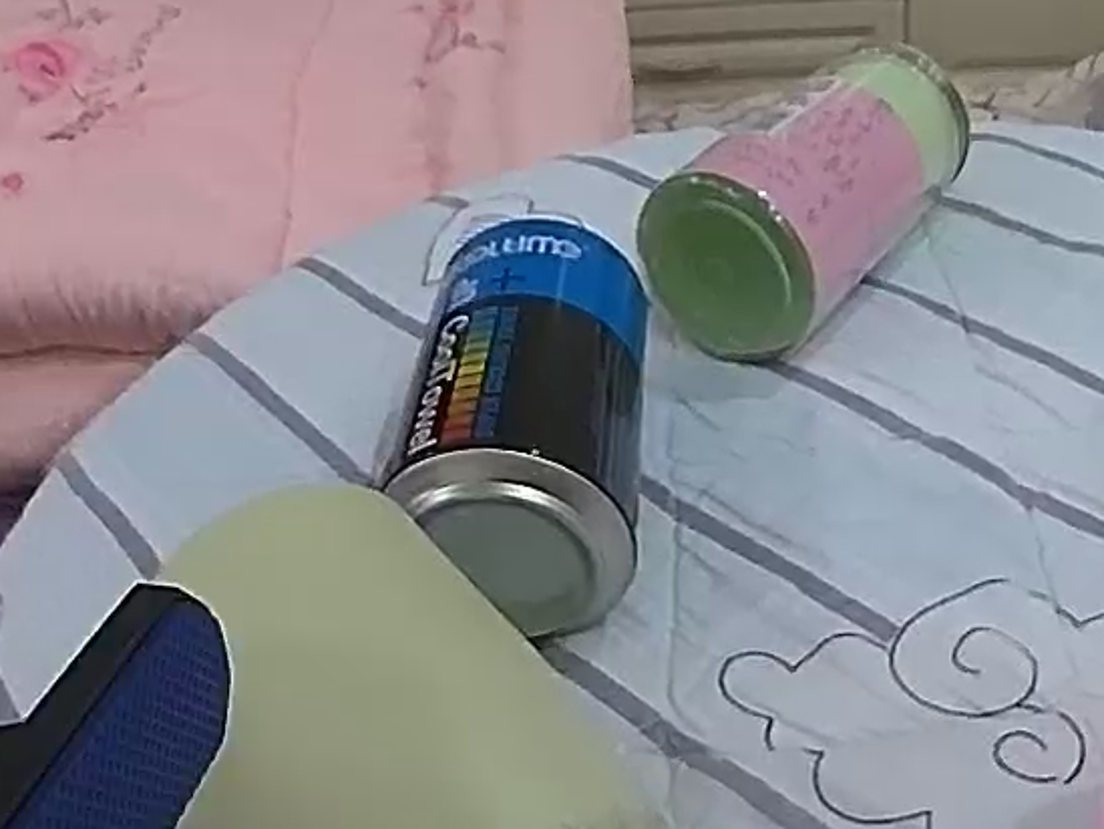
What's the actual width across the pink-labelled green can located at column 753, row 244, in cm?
The estimated width of the pink-labelled green can located at column 753, row 244 is 6.3 centimetres.
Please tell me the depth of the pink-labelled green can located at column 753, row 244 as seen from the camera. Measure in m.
The distance from the camera to the pink-labelled green can located at column 753, row 244 is 0.383 metres.
